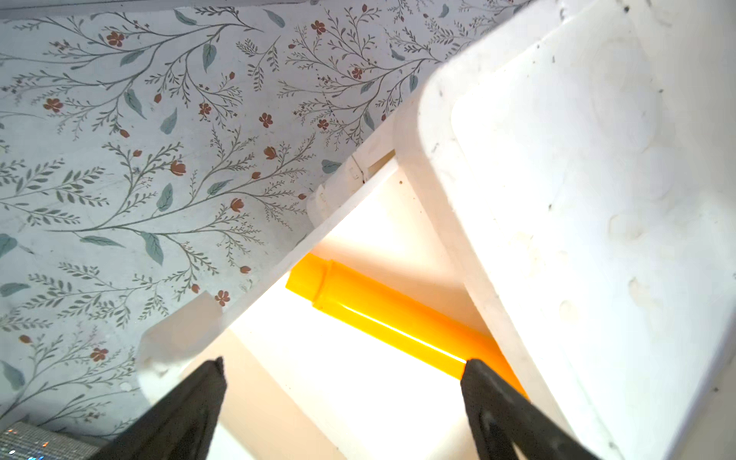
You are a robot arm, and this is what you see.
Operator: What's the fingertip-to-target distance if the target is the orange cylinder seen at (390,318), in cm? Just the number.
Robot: 7.2
